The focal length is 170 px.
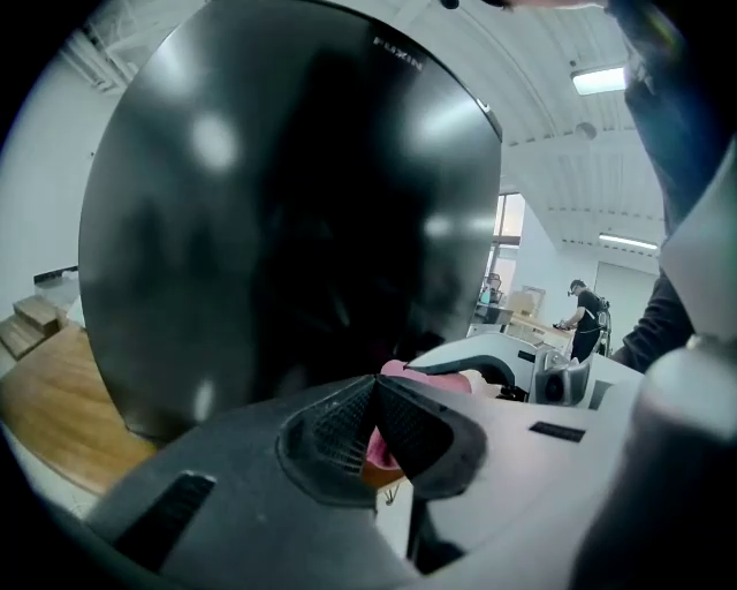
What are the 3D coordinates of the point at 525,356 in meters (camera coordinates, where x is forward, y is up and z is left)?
(0.111, -0.054, -0.125)

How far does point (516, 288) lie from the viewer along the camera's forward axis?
442.6 centimetres

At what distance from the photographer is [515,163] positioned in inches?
62.97

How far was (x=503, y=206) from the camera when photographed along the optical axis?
511.7 centimetres

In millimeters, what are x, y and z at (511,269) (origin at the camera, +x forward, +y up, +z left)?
(4782, 740, -4530)

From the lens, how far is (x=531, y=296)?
148.73 inches

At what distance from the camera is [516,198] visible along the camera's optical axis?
180.42 inches

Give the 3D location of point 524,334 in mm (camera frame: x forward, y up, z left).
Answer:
(2722, -846, -2964)

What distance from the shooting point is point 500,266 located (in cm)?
518.1

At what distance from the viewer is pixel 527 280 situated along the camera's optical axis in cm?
411.4

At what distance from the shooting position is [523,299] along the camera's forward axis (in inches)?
155.63

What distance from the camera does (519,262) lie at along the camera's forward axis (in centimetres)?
438.4
